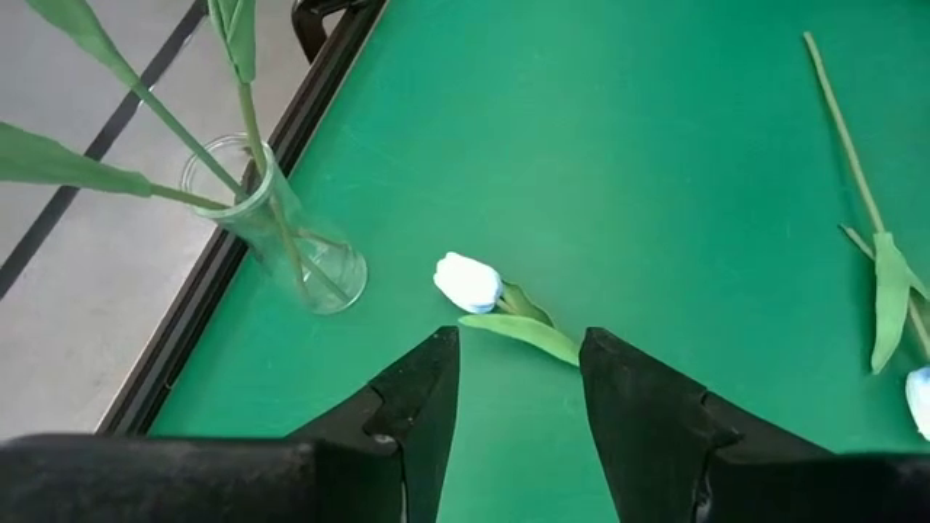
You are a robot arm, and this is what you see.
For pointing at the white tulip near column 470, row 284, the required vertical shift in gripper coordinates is down.
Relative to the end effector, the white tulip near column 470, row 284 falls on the left.
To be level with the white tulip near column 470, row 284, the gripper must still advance 205 millimetres.
